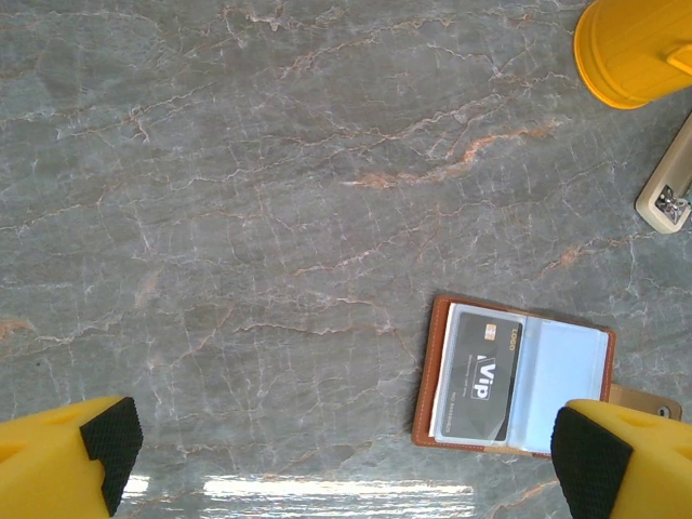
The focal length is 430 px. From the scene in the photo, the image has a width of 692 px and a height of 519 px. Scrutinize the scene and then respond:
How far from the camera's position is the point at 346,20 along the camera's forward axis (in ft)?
0.958

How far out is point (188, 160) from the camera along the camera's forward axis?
0.267 meters

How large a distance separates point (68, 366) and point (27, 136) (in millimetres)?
137

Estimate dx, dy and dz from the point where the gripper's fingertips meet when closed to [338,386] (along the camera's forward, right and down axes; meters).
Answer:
(0.193, -0.002, 0.050)

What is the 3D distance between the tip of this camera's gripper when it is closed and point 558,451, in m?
0.047

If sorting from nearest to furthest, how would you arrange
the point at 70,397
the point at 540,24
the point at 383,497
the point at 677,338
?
the point at 70,397, the point at 383,497, the point at 540,24, the point at 677,338

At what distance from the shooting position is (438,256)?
0.304 m

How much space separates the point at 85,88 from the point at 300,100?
130 mm

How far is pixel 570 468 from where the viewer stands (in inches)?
3.46

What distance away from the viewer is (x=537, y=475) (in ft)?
1.048

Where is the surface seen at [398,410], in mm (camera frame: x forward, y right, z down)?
(295, 40, 104)

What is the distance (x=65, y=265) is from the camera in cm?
25.0

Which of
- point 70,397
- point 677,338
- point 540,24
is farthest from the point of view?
point 677,338

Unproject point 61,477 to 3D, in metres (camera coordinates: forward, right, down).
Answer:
(0.070, -0.047, 0.036)

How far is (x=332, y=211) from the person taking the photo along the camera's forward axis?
0.287 m

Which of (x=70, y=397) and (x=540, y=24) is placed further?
(x=540, y=24)

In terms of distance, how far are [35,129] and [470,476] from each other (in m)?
0.366

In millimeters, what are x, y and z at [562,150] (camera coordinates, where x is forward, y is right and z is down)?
(329, 173, -86)

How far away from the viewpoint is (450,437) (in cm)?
29.1

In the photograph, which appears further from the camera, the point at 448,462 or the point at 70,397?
the point at 448,462

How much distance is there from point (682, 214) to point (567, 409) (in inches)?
13.61

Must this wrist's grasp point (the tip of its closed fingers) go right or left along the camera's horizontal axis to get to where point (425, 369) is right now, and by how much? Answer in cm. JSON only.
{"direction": "right", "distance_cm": 5.7}

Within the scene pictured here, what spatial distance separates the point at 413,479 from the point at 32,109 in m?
0.339

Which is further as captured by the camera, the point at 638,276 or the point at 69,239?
the point at 638,276

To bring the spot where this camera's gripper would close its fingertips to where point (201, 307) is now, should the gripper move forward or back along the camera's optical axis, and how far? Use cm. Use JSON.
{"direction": "forward", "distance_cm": 17.4}

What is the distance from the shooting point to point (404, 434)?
0.971 ft

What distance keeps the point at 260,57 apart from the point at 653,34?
26.0cm
